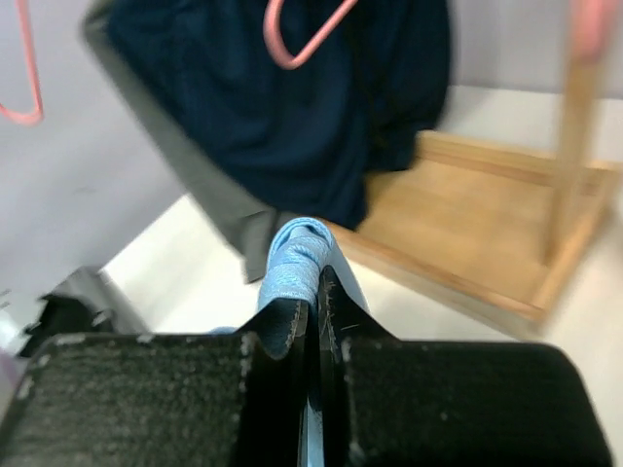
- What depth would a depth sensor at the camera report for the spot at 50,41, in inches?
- Approximately 24.9 in.
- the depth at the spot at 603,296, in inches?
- Roughly 15.5 in from the viewpoint.
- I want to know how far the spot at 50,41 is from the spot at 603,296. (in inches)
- About 34.7 in.
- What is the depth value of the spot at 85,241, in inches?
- It's 30.7 in away.
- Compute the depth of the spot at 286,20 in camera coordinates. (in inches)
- About 15.9 in.
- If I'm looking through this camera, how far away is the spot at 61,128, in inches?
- The depth is 26.9 in.
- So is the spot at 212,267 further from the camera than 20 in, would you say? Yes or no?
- Yes.
